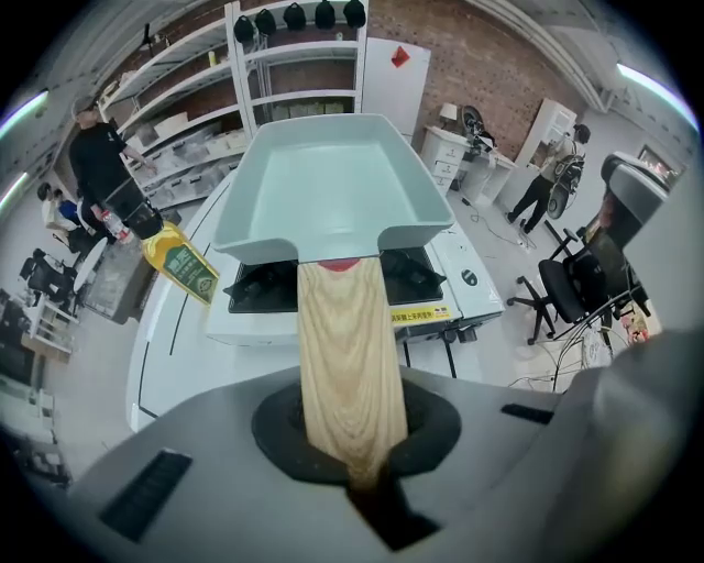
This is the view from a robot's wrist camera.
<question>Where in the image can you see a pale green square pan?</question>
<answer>(330, 187)</answer>
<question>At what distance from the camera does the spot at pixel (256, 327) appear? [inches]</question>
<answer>5.1 in</answer>
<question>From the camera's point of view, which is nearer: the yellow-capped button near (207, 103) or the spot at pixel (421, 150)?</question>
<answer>This image doesn't seem to have a yellow-capped button in it.</answer>
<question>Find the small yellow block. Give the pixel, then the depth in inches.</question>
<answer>This photo doesn't show any small yellow block.</answer>
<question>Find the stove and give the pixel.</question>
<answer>(447, 280)</answer>
